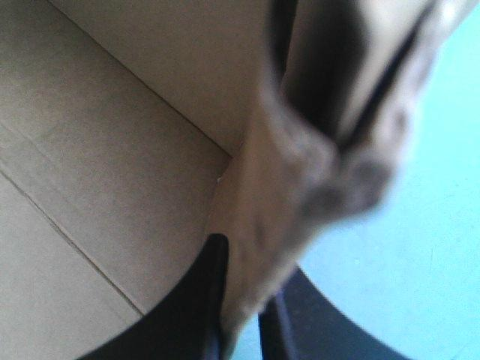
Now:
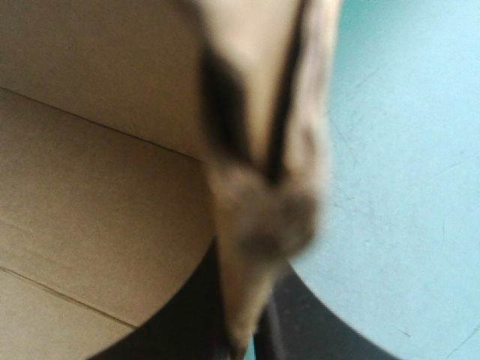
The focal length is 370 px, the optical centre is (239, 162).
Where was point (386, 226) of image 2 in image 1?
[377, 247]
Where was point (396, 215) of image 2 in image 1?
[387, 237]
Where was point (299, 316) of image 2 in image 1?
on the gripper
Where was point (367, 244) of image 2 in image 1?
[356, 262]
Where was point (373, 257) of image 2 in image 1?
[360, 275]
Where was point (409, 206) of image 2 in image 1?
[401, 230]
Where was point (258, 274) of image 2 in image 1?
on the gripper
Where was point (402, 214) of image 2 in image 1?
[393, 237]
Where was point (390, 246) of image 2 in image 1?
[378, 266]
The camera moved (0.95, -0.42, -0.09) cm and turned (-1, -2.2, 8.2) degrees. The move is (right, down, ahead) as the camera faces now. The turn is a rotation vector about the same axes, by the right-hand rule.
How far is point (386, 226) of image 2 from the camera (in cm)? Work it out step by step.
Same point in image 1: (377, 247)
Lens distortion: small
Corrected for the turn = (377, 247) rotated by (1, 2.2, -8.2) degrees = (403, 220)
Shift in x = 403 - 386 = 17 px
Pixels from centre = 403 - 239 = 164 px
Depth = (focal length × move right - pixels from centre × move ahead) / shift = (370 × 0.95 - 164 × (-0.09)) / 17 = (351.5 - (-14.76)) / 17 = 366.26 / 17 = 21.5 cm
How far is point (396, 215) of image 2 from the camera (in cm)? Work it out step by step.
Same point in image 1: (387, 237)
Lens distortion: small
Corrected for the turn = (387, 237) rotated by (1, 2.2, -8.2) degrees = (412, 208)
Shift in x = 412 - 396 = 16 px
Pixels from centre = 412 - 239 = 173 px
Depth = (focal length × move right - pixels from centre × move ahead) / shift = (370 × 0.95 - 173 × (-0.09)) / 16 = (351.5 - (-15.57)) / 16 = 367.07 / 16 = 22.9 cm
